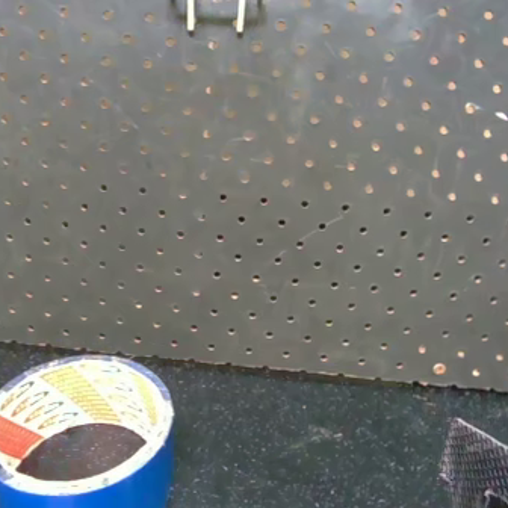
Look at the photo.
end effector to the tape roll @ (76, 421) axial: 143 millimetres.
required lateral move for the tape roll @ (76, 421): Left.
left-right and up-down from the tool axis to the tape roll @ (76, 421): Left 84 millimetres and down 140 millimetres.
